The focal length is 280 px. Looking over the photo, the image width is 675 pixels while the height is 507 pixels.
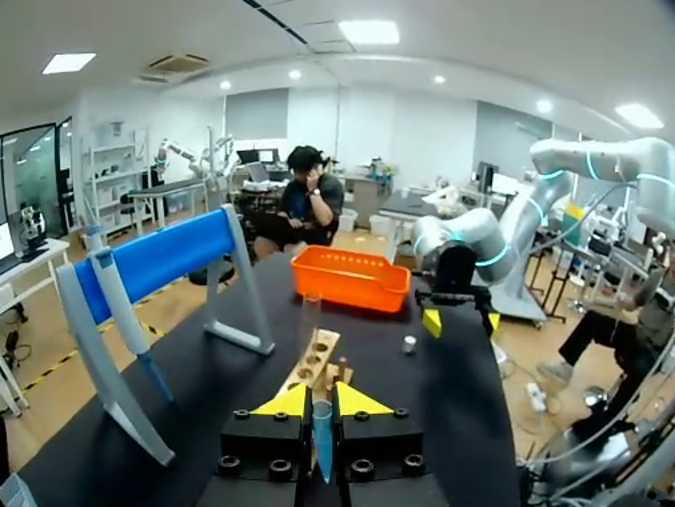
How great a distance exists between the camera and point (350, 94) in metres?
4.699

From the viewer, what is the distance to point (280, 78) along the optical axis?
4.285 m

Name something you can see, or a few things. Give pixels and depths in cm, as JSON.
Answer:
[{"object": "hanging blue-and-white pipette", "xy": [124, 312], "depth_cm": 22.5}]

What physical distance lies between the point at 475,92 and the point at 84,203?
666.6 centimetres

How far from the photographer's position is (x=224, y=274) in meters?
1.701

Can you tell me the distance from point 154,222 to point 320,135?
350.3 cm

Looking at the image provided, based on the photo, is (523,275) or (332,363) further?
(523,275)

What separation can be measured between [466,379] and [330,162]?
4496 mm

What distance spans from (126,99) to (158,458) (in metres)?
5.307

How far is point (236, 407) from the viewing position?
1.214 ft

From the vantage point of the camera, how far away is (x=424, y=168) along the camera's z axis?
4992 mm

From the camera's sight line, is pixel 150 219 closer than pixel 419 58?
No

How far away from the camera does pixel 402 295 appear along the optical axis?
643 millimetres

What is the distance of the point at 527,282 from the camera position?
114.55 inches

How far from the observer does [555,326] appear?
197.8 cm

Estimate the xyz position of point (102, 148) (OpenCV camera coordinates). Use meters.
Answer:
(-3.511, -1.723, 2.981)

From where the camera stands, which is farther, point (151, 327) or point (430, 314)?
point (151, 327)

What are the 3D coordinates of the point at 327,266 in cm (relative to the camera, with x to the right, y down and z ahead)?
(-2.8, 3.6, 81.0)
